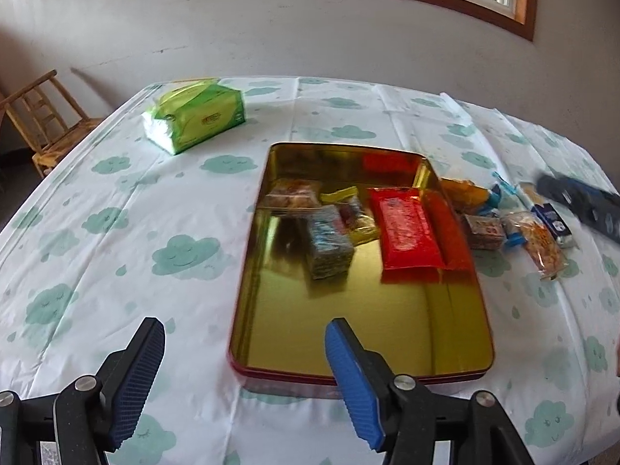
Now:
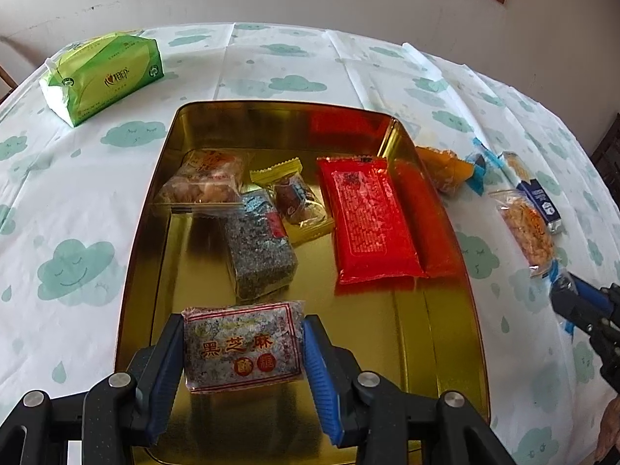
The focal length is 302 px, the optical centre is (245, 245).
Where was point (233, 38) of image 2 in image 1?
[299, 92]
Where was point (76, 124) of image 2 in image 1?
[177, 152]
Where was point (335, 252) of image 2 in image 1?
[381, 251]
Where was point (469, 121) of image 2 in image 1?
[493, 159]
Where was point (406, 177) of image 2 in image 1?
[433, 202]
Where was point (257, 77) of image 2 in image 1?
[322, 125]
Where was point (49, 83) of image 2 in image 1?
[155, 116]
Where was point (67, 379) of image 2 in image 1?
[176, 329]
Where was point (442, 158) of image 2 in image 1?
[462, 186]
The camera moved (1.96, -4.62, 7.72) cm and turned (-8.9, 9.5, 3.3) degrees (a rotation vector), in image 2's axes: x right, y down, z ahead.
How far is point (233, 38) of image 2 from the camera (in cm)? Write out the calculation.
In image 1: (299, 92)
Lens distortion: too large to triangulate
Estimated depth ≈ 40.3 cm
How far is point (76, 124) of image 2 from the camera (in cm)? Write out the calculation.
In image 1: (177, 152)
Lens distortion: too large to triangulate
Estimated depth ≈ 27.9 cm
